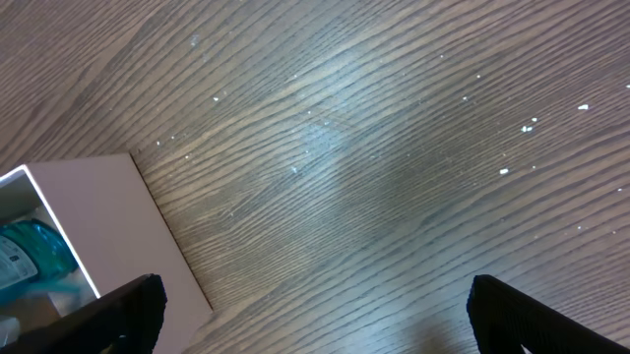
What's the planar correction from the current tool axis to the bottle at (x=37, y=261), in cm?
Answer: 27.6cm left and 13.8cm down
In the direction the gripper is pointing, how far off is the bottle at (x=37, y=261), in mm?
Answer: 179mm
